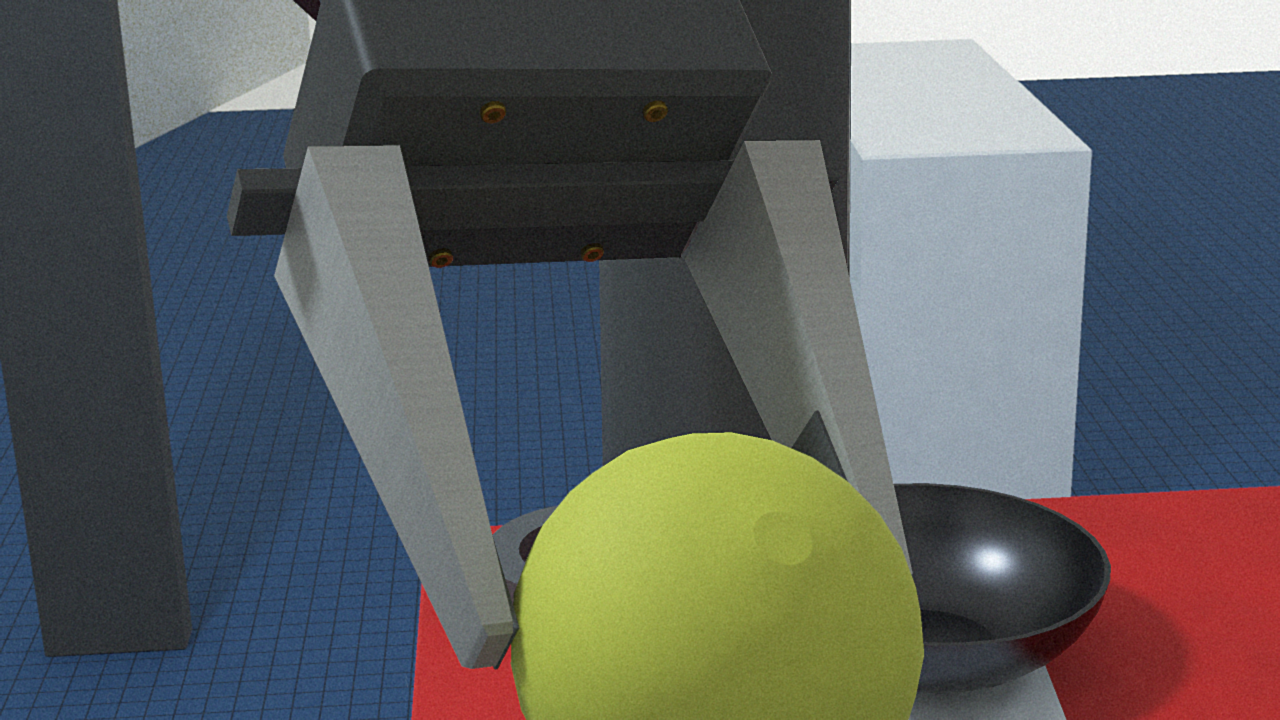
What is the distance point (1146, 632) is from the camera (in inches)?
41.18

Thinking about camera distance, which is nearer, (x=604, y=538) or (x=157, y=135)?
(x=604, y=538)

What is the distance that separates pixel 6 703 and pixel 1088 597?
188.6 centimetres

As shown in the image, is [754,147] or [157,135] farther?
[157,135]

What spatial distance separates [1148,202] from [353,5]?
4276 mm

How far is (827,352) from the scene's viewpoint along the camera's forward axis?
0.379 meters

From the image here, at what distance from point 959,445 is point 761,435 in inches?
85.53

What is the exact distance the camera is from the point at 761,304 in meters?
0.396

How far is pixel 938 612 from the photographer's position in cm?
106.1

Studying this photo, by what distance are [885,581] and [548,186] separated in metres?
0.114

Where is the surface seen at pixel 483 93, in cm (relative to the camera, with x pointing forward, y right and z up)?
(37.4, -2.9, 5.0)

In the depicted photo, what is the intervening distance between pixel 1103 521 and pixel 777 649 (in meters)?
0.899

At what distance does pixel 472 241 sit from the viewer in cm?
41.0

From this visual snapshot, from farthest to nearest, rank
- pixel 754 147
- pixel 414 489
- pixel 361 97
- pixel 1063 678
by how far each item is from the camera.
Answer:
pixel 1063 678
pixel 754 147
pixel 361 97
pixel 414 489

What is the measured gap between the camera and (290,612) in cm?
276.0

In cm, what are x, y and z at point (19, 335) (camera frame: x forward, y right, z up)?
(249.0, -77.8, 3.1)

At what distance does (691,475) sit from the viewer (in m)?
0.324

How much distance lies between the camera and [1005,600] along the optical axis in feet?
3.474

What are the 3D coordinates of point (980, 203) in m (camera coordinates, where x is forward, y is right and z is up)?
(2.628, 0.451, 0.207)

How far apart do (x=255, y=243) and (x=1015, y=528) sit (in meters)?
3.445

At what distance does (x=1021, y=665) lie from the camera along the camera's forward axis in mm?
948

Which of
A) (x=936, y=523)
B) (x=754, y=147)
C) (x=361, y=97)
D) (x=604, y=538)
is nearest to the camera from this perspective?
(x=604, y=538)
